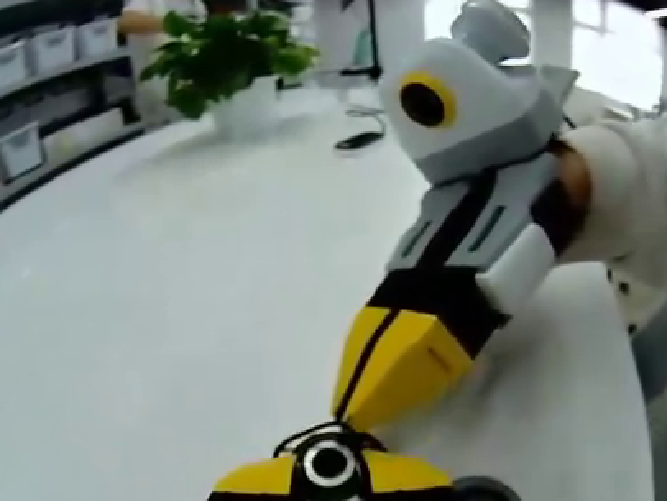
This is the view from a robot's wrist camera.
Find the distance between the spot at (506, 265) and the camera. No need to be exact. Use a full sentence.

Relative to the camera, the spot at (506, 265) sits at a depth of 110 mm.

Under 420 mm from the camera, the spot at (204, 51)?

no

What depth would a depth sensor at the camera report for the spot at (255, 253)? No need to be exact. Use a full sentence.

Seen from the camera, the spot at (255, 253) lies at a depth of 282 mm.

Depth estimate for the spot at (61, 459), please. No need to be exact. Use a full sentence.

The camera is separated from the spot at (61, 459) by 119 mm.

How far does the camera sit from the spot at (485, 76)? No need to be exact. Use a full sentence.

The camera sees the spot at (485, 76) at a depth of 123 mm.

